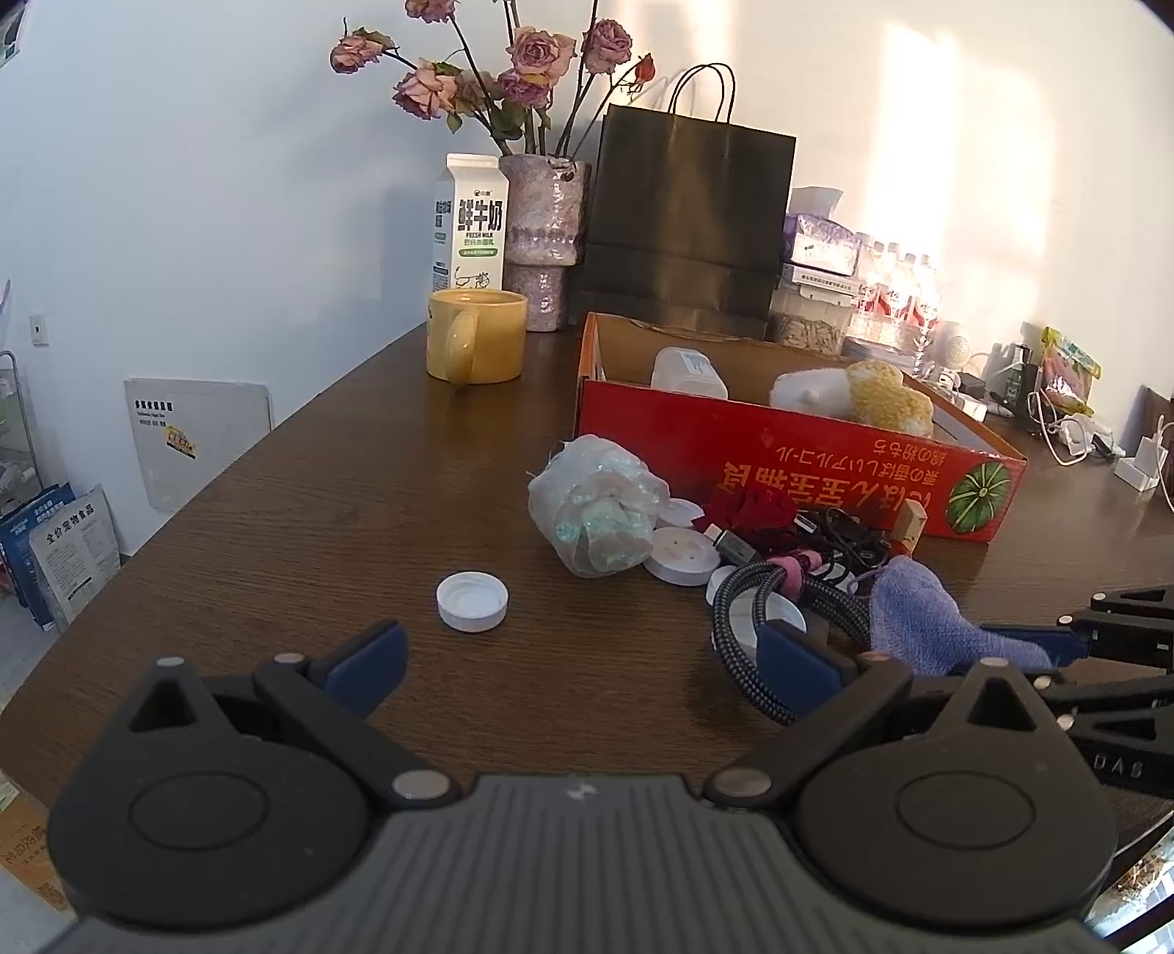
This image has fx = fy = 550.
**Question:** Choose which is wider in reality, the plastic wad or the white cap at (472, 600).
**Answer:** the plastic wad

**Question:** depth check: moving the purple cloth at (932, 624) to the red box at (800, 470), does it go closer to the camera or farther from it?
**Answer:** farther

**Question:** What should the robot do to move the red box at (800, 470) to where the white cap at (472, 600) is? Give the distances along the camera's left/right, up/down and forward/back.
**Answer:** left 7.0 inches, down 2.3 inches, back 3.5 inches

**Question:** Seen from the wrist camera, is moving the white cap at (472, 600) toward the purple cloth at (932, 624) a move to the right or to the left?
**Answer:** right

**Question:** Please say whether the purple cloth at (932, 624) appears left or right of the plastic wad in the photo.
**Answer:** right

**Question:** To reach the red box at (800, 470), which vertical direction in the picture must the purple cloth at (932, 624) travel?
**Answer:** up

